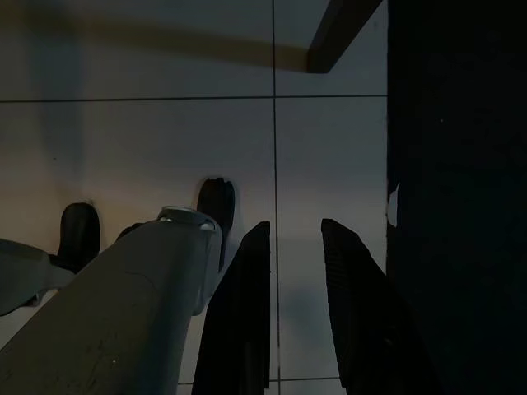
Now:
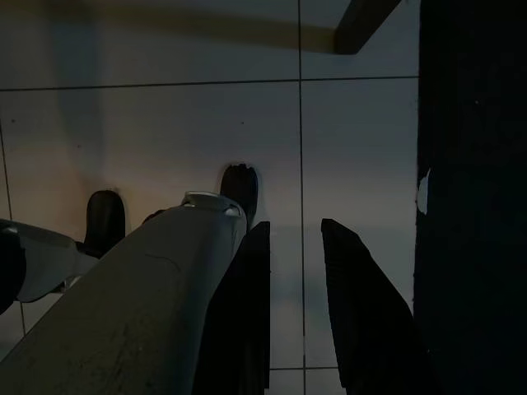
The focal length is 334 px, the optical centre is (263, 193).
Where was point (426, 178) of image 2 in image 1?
[395, 193]
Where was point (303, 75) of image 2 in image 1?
[277, 92]
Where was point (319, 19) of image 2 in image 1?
[292, 40]
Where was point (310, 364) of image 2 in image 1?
[284, 376]
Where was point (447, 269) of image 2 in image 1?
[417, 280]
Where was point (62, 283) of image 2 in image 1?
[34, 296]
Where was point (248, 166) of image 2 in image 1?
[225, 180]
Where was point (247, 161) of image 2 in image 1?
[224, 175]
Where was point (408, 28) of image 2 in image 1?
[376, 50]
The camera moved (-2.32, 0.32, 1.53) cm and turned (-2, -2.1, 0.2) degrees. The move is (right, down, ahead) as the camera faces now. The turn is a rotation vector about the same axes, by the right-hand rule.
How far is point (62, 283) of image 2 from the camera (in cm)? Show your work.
Match in image 1: (34, 296)
Lens distortion: small
Corrected for the turn = (34, 296) rotated by (2, 2.1, -0.2) degrees = (54, 282)
Disparity in x = 54 - 62 = -8 px, too small to triangulate
Estimated depth: about 45.9 cm
